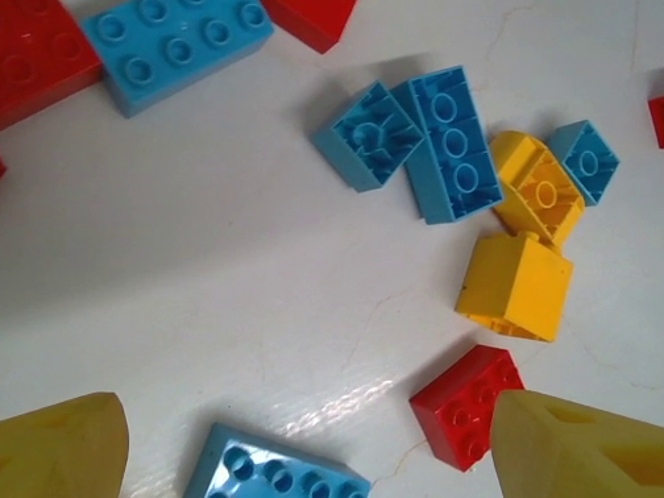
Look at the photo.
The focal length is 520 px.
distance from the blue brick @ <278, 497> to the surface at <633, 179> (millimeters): 271
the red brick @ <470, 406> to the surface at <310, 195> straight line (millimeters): 114
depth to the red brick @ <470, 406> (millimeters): 229
